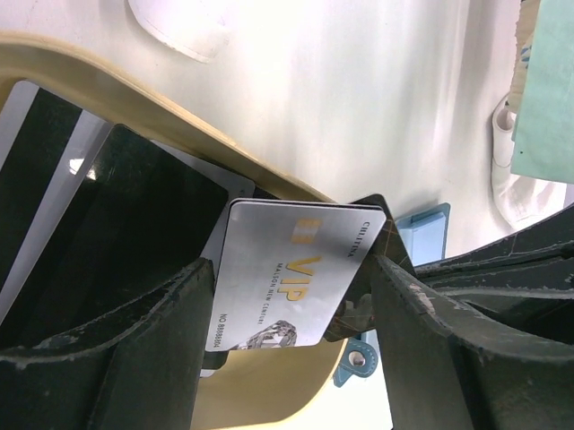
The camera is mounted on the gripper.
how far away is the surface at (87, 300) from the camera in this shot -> approximately 13.3 cm
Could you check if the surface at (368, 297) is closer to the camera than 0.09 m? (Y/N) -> N
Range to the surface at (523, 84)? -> approximately 32.0 cm
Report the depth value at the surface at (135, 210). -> approximately 13.9 cm
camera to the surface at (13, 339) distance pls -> approximately 12.0 cm
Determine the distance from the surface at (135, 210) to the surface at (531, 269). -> approximately 15.6 cm
